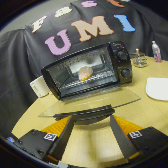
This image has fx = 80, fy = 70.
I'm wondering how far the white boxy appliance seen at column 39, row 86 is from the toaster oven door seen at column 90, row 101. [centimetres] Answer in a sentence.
The distance from the toaster oven door seen at column 90, row 101 to the white boxy appliance seen at column 39, row 86 is 45.0 centimetres.

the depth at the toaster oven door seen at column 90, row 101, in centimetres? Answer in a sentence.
Measured from the camera, the toaster oven door seen at column 90, row 101 is 27.7 centimetres away.

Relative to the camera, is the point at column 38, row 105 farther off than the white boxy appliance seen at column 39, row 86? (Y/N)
N

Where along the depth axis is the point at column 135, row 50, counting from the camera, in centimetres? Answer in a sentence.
The range from the camera to the point at column 135, row 50 is 57.8 centimetres.

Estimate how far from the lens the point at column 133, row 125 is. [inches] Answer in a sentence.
The distance between the lens and the point at column 133, row 125 is 3.1 inches.

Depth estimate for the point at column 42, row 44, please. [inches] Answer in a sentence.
The point at column 42, row 44 is at a depth of 26.9 inches.

